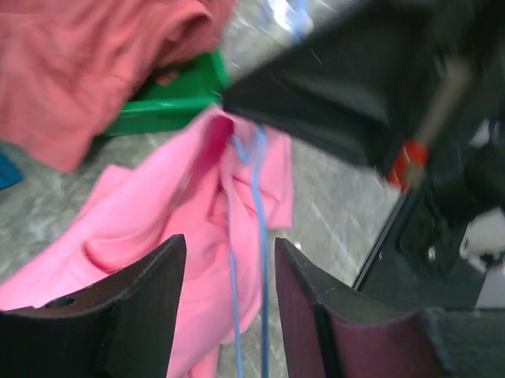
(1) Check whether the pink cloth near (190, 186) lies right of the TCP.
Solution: no
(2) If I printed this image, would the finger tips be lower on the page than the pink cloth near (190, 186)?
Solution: yes
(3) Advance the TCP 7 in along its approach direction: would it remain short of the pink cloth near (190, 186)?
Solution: no
